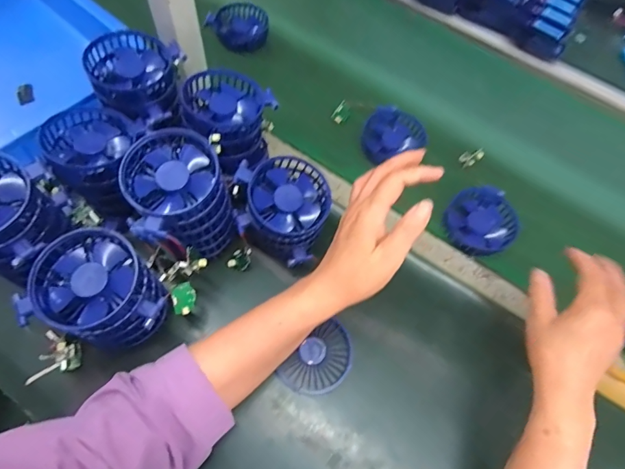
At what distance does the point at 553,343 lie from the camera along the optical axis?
0.35m

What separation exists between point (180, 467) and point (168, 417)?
0.181ft

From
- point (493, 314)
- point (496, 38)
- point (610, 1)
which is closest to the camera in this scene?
point (493, 314)

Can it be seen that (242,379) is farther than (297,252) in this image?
No

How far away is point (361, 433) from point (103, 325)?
280 millimetres

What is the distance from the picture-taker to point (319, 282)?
0.34m

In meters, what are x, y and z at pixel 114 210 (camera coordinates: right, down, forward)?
(-0.231, -0.028, 0.448)

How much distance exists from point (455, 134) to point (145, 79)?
614 millimetres

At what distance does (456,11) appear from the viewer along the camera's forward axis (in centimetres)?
72.2

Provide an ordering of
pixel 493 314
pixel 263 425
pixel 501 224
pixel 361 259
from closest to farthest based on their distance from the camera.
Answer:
pixel 361 259 < pixel 263 425 < pixel 493 314 < pixel 501 224

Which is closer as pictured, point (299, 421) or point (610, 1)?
point (299, 421)

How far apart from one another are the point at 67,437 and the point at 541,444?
362mm

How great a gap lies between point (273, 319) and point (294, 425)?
0.14 meters

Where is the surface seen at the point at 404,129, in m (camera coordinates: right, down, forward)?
(0.134, -0.153, 0.576)

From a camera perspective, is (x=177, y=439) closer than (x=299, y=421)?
Yes

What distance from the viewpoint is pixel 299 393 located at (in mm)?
425

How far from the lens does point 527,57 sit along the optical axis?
0.69 m

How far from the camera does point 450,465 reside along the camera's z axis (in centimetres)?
40.0

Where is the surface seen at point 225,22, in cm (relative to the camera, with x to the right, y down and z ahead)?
(-14.5, -35.2, 64.7)

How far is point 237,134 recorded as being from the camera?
0.43m

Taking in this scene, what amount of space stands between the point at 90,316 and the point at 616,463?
21.66 inches

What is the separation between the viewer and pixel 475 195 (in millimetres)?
530

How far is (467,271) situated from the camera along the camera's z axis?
497mm
